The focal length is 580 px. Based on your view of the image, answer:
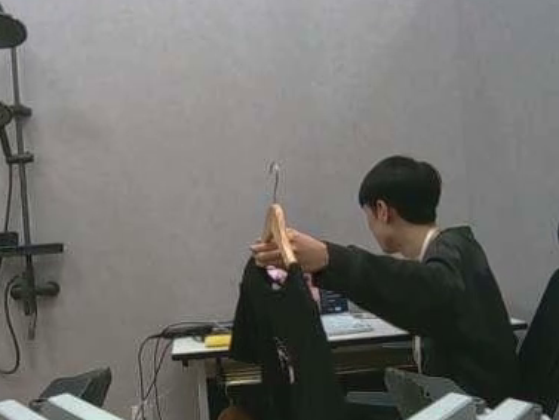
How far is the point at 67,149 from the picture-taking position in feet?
7.56

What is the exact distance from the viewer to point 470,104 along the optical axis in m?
2.46

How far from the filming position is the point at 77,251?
2.29 meters

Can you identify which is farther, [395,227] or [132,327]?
[132,327]

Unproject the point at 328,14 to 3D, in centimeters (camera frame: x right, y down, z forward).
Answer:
(19.7, -80.8, 248.0)

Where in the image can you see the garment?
(283, 339)

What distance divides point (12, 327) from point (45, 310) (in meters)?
0.14

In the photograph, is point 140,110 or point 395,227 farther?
point 140,110

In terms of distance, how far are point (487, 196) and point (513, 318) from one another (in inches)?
19.06

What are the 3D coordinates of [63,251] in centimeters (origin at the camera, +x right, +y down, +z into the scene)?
(-87.7, 16.7, 228.2)

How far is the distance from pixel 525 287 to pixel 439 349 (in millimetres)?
856

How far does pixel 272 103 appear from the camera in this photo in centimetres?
243.2

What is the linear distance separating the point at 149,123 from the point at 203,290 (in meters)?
0.72

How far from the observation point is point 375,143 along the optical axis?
2489 mm

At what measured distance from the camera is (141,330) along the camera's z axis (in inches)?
91.17

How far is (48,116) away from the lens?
7.542 feet

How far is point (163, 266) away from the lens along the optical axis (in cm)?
234.0
